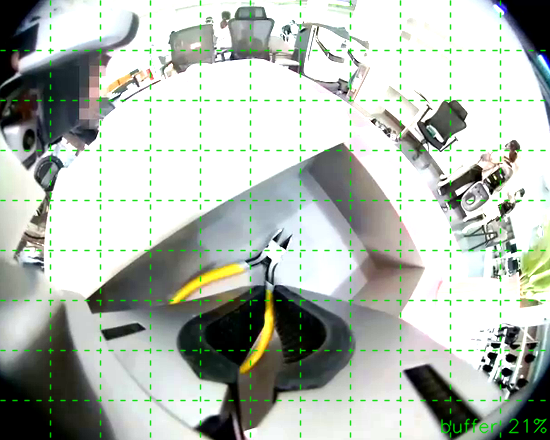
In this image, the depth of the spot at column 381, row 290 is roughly 9.6 centimeters.
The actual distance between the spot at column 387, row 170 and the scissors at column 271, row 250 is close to 22.7 centimeters.
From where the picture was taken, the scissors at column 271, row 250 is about 11.8 centimeters away.
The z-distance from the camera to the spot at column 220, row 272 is 10.3 centimeters.
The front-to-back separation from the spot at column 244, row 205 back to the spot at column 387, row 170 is 5.3 centimeters.
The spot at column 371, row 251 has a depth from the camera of 12.6 centimeters.
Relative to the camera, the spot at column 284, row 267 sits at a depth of 11.9 centimeters.
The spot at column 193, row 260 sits 10.9 centimeters from the camera.
